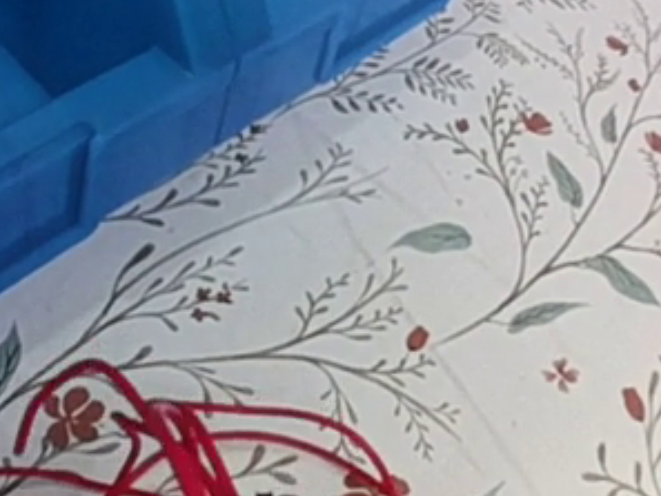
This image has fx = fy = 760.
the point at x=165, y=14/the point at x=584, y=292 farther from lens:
the point at x=584, y=292
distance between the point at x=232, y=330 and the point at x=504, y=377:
7.6 cm
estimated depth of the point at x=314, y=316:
20.2 cm
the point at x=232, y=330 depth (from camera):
19.3 cm
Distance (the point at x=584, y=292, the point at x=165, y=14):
15.2 cm
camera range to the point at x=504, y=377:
20.6 cm
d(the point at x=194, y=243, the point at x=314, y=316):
3.8 cm
